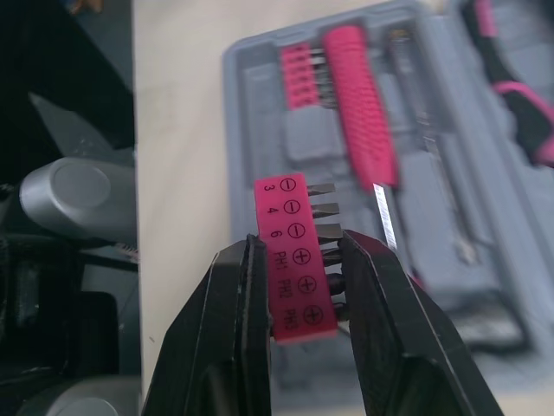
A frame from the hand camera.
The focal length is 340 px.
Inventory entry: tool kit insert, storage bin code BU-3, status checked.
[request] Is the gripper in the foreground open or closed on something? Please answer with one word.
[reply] Closed
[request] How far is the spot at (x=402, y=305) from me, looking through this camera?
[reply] 2.5 inches or so.
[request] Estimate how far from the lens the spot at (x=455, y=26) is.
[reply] Maybe 6.6 inches.
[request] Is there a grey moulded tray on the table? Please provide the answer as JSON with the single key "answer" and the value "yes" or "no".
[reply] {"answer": "yes"}
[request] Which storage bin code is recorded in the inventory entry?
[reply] Bin code BU-3
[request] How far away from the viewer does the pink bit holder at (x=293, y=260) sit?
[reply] Approximately 3.7 inches.
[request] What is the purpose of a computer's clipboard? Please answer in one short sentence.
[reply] It temporarily stores copied or cut data so that it can be pasted elsewhere.
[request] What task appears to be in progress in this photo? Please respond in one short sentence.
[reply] A pink holder of screwdriver bits is being moved over a tool tray.
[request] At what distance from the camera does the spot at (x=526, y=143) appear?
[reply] The camera is 5.7 inches from the spot at (x=526, y=143).
